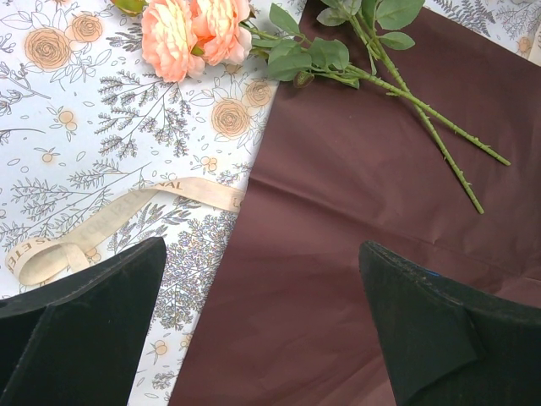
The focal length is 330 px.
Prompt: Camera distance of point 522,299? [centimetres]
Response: 41.1

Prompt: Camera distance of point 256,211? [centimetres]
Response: 34.3

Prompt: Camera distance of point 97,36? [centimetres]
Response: 31.7

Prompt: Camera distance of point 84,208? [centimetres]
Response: 31.6

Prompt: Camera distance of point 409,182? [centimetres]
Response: 38.3

